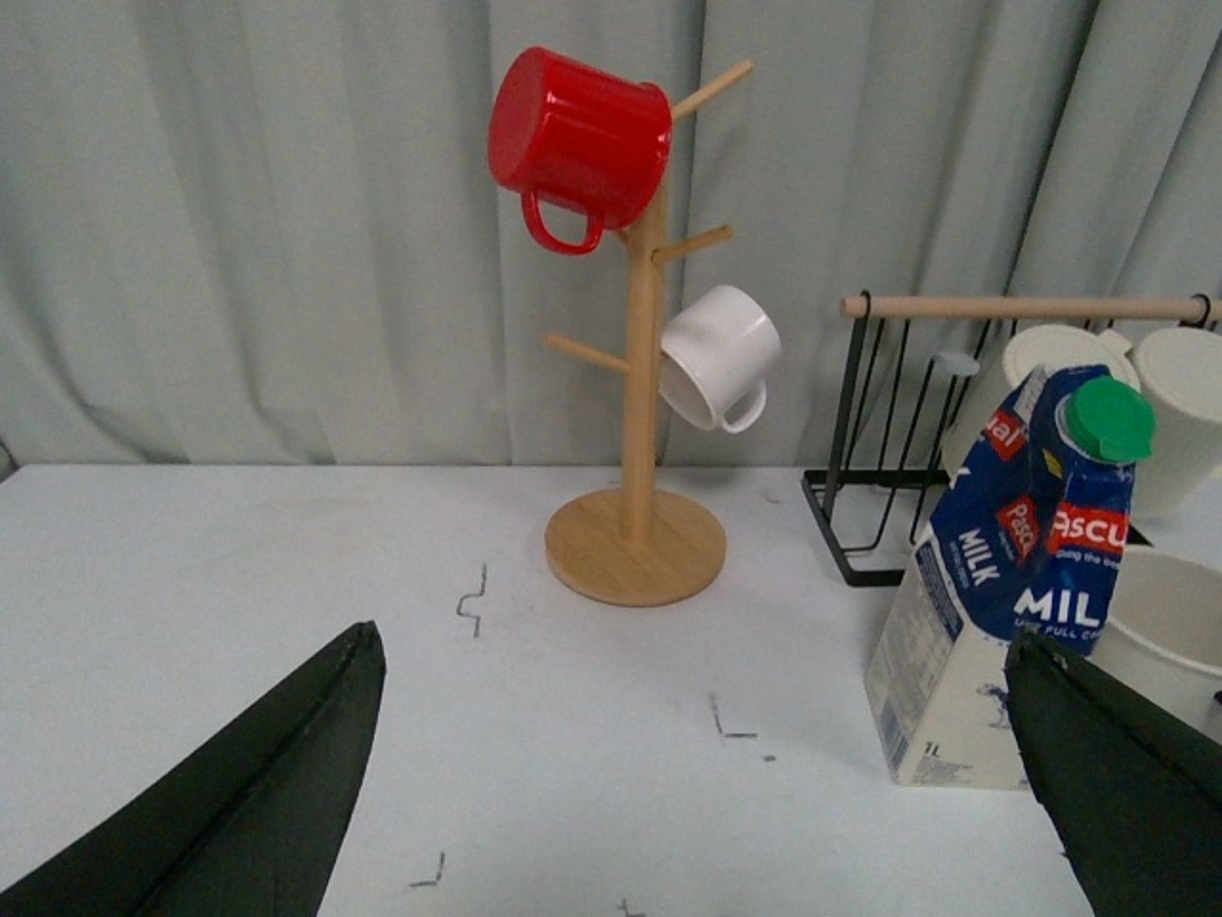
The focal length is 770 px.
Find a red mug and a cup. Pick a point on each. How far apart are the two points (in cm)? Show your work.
Red mug: at (579, 134), depth ≈ 35.6 cm
Cup: at (718, 344), depth ≈ 46.7 cm
Difference in the image plane ≈ 11.4 cm
Depth difference = 46.7 - 35.6 = 11.1 cm
Distance = √(difference in the image plane² + depth difference²) = √(11.4² + 11.1²) = 15.9 cm
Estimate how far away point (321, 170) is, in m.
0.478
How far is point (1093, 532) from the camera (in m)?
0.284
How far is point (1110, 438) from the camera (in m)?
0.278
